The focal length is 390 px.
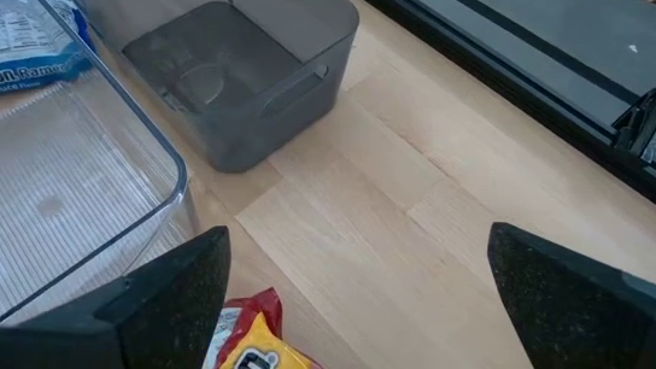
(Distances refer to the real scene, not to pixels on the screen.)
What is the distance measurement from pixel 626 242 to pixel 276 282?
250mm

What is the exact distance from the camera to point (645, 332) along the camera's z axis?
62 millimetres

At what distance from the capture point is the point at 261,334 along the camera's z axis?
19.0cm

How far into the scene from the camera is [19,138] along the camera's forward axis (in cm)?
29.9

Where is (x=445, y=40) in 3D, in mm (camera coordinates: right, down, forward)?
(106, -130, 353)

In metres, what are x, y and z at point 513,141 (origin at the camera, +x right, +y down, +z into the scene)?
(0.151, -0.035, 0.320)

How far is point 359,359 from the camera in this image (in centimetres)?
23.8

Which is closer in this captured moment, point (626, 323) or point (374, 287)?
point (626, 323)

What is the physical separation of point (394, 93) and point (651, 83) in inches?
68.62

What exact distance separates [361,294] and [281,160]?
0.380ft

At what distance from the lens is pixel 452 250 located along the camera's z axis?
0.27 metres

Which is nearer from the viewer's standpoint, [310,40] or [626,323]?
[626,323]

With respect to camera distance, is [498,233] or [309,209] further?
[309,209]

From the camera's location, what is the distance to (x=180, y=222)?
0.27 meters

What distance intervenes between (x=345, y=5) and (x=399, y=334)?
0.22 metres

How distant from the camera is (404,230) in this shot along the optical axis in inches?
11.00

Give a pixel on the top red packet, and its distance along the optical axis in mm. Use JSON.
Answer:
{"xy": [253, 368], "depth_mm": 181}

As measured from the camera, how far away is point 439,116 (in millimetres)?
329
